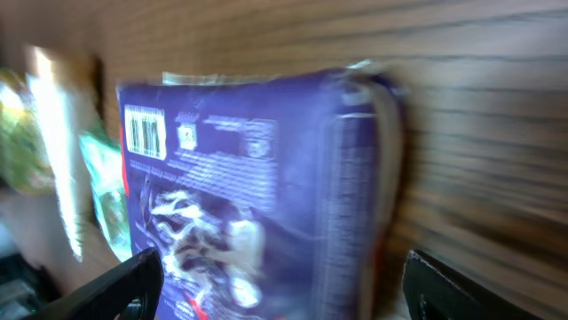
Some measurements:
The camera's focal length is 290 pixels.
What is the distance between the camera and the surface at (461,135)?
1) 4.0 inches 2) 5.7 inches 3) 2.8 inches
1
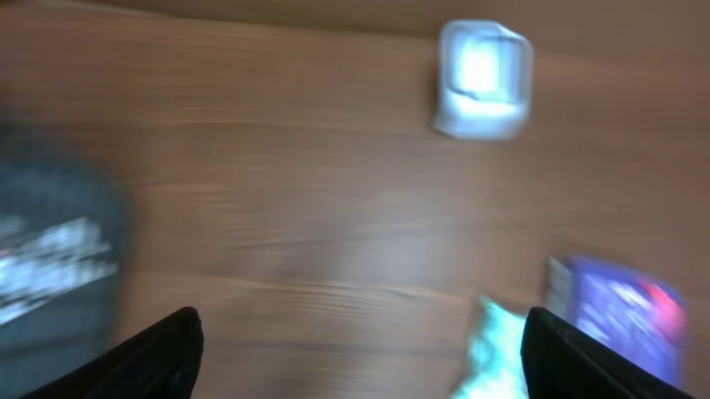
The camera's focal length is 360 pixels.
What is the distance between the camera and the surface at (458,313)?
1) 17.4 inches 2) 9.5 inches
1
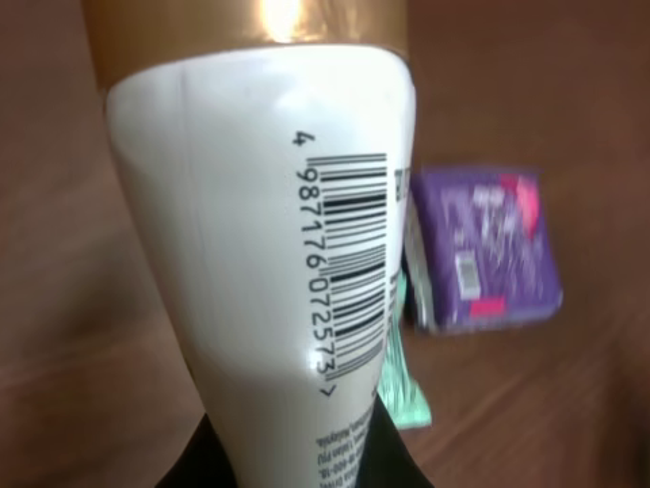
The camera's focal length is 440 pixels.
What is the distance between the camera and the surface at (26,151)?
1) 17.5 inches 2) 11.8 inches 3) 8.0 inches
2
